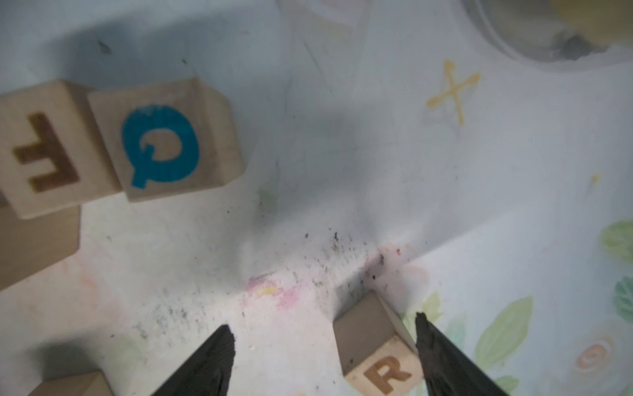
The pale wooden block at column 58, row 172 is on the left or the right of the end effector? Left, no doubt.
